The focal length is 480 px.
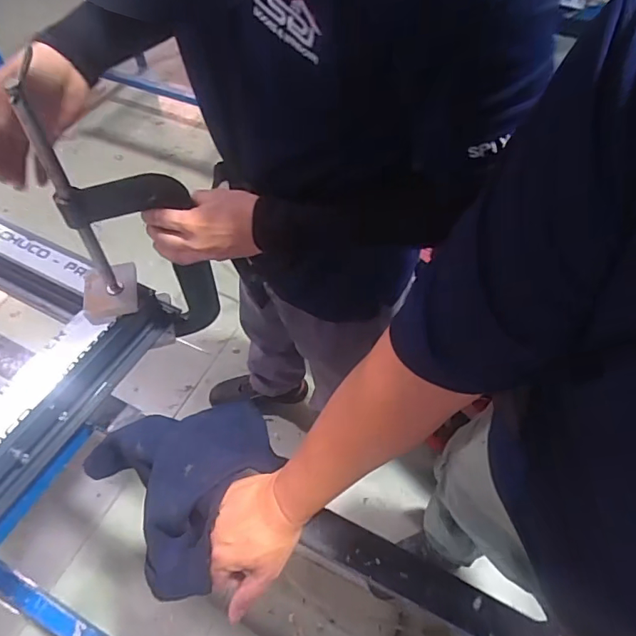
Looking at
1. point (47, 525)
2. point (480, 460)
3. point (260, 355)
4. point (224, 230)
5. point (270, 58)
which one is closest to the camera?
point (270, 58)

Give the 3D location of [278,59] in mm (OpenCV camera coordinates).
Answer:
(-32, -213, 396)

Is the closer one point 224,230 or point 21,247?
point 224,230

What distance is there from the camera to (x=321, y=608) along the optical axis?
1174 millimetres

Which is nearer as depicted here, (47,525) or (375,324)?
(375,324)

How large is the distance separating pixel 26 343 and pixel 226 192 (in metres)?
1.675

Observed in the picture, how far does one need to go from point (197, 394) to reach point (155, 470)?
3.144ft

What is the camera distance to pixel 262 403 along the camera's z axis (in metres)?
1.422

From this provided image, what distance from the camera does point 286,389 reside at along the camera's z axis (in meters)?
1.423

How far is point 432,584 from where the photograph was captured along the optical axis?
506 mm

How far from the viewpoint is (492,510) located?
0.583 meters

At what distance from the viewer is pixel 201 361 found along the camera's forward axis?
155.7cm

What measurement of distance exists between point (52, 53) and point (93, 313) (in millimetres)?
294

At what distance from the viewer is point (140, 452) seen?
58.4 centimetres

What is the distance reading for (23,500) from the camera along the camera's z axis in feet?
1.937

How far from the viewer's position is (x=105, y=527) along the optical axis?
131.2 cm

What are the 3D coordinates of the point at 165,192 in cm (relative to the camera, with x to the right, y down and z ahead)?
(-17.1, -14.2, 54.8)

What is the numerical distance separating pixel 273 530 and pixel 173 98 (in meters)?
2.283

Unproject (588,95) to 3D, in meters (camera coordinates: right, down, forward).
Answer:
(0.117, -0.096, 0.203)

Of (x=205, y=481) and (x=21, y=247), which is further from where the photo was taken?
(x=21, y=247)

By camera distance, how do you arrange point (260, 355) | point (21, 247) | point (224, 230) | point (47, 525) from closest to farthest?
point (224, 230)
point (21, 247)
point (260, 355)
point (47, 525)

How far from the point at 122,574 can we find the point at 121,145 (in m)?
1.675

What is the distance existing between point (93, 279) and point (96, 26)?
29.4 centimetres
